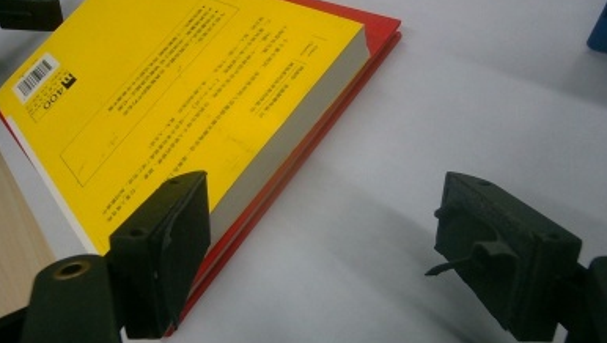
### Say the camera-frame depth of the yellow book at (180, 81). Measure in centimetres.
16.6 centimeters.

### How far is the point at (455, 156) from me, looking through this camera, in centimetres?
13.7 centimeters.

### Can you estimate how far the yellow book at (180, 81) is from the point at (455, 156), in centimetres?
13.0 centimeters.

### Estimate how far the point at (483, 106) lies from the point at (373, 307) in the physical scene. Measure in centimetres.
9.1 centimeters.

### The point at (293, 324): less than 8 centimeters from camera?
No.

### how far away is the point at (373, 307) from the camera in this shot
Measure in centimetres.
12.4 centimeters.

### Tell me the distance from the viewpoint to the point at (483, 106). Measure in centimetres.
14.1 centimeters.

